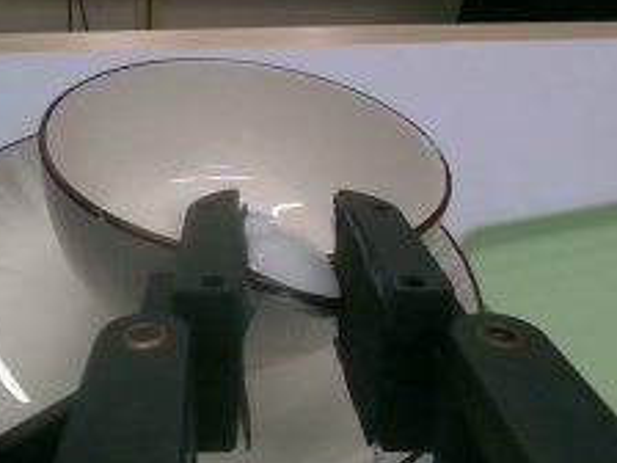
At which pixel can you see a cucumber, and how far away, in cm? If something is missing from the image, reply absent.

absent

